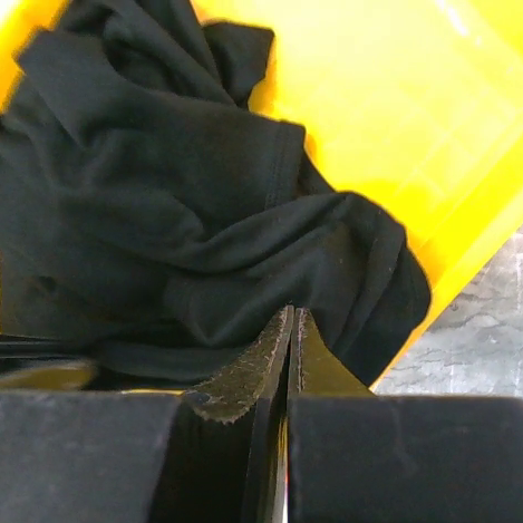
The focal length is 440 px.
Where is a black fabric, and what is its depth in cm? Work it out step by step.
Location: (158, 216)
Endpoints: (198, 361), (208, 26)
Apparent size = √((208 - 198)² + (361 - 26)²) = 335 px
Physical size ≈ 16.6 cm
Distance = focal length × physical size / apparent size = 440 × 16.6 / 335 = 21.8 cm
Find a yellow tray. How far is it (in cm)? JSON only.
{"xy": [451, 110], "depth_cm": 25.5}
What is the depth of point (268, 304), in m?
0.192
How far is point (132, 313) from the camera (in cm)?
22.2
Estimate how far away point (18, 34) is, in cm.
19.7
